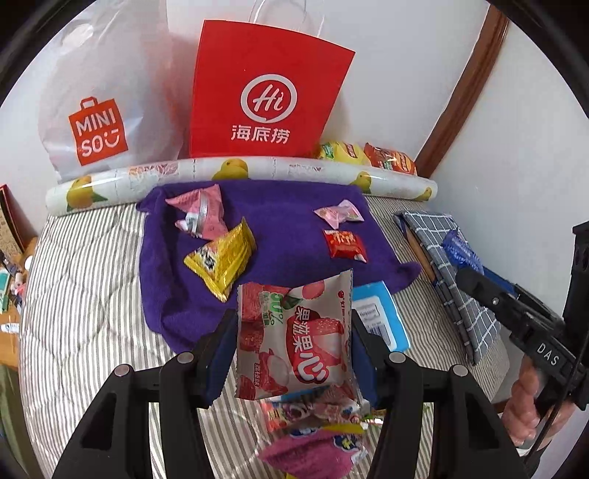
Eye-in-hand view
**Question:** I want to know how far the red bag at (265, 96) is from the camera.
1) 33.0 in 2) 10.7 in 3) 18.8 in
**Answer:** 2)

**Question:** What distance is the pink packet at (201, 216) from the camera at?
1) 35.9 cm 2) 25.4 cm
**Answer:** 2)

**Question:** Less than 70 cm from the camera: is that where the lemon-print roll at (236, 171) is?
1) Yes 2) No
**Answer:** 1)

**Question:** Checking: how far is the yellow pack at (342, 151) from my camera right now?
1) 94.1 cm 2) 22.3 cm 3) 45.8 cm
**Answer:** 3)

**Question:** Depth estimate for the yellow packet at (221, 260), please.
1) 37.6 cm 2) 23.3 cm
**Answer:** 2)

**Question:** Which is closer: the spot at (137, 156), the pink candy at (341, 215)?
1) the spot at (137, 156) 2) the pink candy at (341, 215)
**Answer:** 1)

